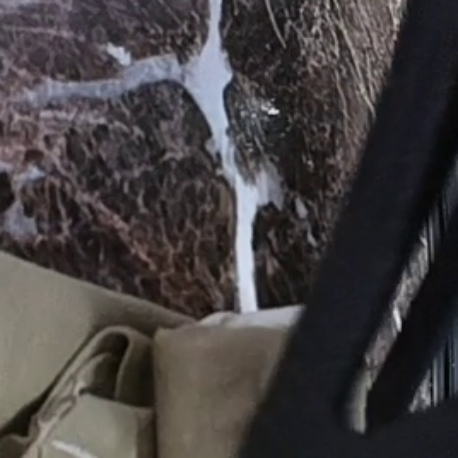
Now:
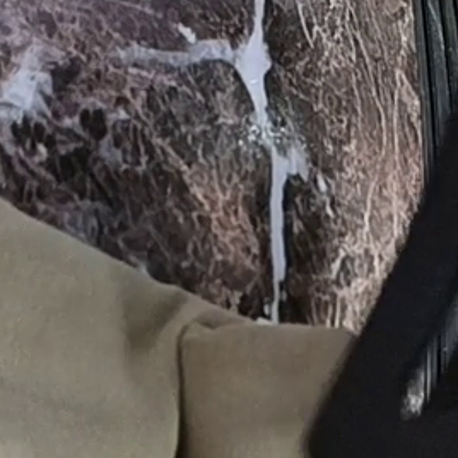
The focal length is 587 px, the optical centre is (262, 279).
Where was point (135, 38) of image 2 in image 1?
[49, 72]
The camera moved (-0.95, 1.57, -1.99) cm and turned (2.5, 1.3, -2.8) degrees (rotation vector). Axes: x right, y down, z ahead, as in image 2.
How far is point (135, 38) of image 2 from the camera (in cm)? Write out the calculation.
Match in image 1: (49, 72)
Lens distortion: too large to triangulate
Depth: about 10.4 cm
